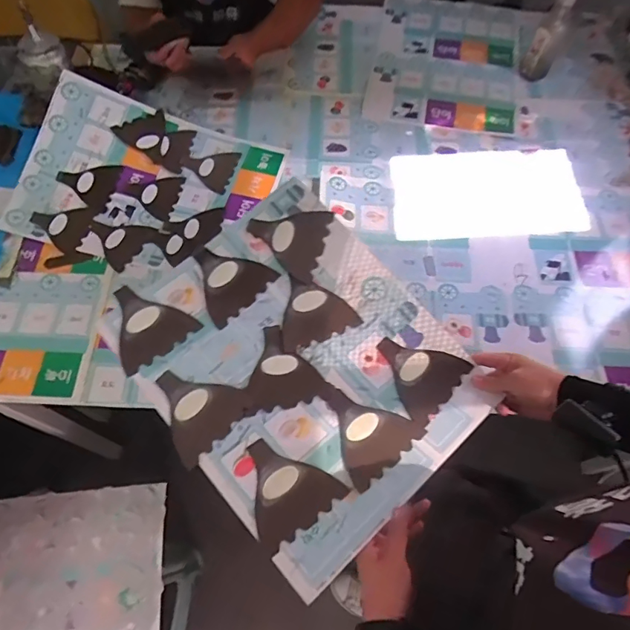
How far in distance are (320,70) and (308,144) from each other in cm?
16.1

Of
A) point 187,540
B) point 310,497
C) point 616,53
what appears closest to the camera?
point 310,497

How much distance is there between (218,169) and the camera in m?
0.980

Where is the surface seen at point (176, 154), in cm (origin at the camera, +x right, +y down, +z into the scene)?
(-29.3, -34.0, 99.8)

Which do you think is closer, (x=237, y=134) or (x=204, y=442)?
(x=204, y=442)

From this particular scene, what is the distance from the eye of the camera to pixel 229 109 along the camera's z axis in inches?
40.13

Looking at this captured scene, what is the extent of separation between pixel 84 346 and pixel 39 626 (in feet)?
1.835

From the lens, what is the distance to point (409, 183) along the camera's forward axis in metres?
1.061

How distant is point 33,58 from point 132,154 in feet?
0.910

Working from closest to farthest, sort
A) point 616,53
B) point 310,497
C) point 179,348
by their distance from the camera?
point 310,497, point 179,348, point 616,53

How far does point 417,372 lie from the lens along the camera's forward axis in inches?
26.49

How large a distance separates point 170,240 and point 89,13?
2.498 feet

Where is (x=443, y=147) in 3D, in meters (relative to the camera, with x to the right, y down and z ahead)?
(0.267, -0.347, 0.978)

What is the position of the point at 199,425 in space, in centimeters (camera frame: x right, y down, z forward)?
(-15.2, 14.5, 62.3)

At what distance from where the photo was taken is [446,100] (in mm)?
981

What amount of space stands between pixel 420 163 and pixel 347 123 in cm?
17.3

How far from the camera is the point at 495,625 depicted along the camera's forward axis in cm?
36.1

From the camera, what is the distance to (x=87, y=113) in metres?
0.962

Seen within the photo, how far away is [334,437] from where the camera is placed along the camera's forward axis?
62.7 centimetres

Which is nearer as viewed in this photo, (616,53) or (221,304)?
(221,304)

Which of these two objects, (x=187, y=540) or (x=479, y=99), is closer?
(x=479, y=99)

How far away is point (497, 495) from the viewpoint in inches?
21.82

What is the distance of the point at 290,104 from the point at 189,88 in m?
0.227
